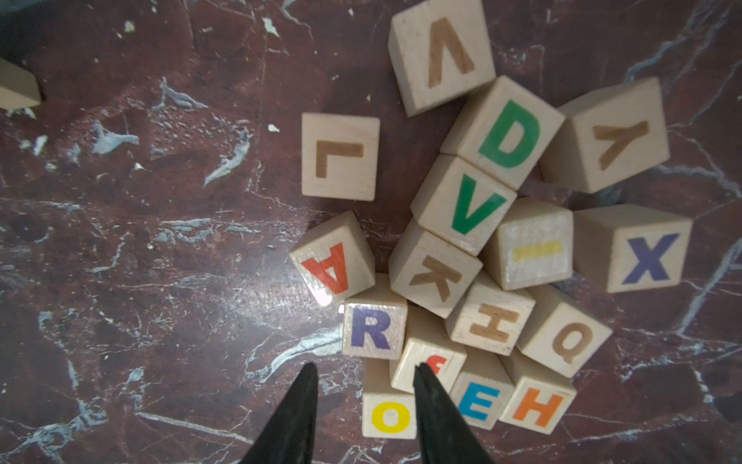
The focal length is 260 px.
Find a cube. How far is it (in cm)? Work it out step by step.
Position in the image: (338, 139)
Edges: (301, 154), (377, 159)
Size in the image = √((377 - 301)² + (159 - 154)²) = 76 px
Real size ≈ 3.0 cm
Distance = focal length × real size / size in the image = 260 × 3.0 / 76 = 10.3 cm
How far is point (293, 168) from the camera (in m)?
0.134
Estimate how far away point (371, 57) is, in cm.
12.0
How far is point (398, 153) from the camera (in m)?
0.130
